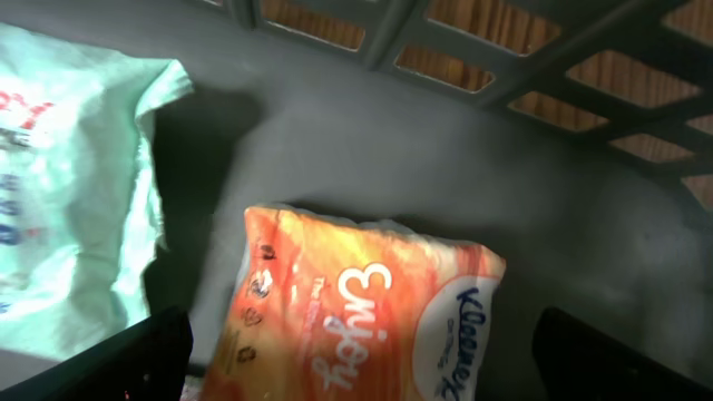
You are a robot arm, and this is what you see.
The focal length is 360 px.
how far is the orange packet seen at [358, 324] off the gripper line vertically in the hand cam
Up 0.6 cm

